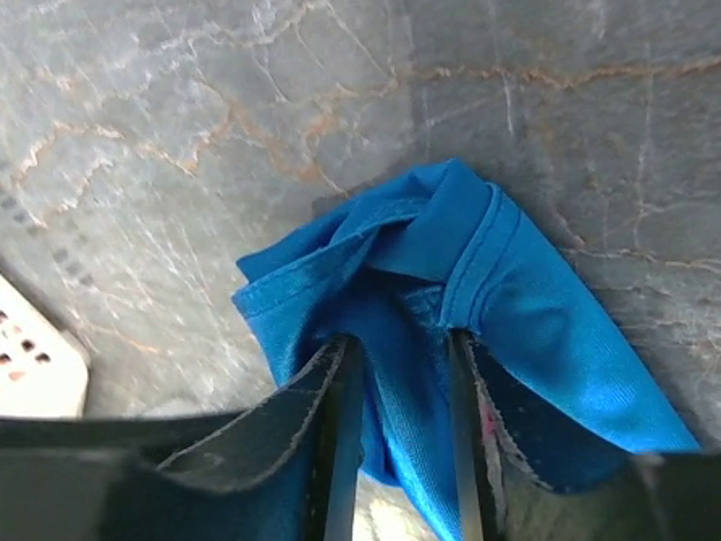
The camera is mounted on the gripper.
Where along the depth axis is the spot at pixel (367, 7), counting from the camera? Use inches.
4.7
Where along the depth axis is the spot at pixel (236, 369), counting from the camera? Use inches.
10.1
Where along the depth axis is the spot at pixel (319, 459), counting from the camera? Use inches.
3.3
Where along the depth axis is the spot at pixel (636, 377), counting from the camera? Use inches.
5.0
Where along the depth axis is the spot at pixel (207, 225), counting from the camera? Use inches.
8.0
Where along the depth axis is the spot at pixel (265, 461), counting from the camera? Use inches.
3.0
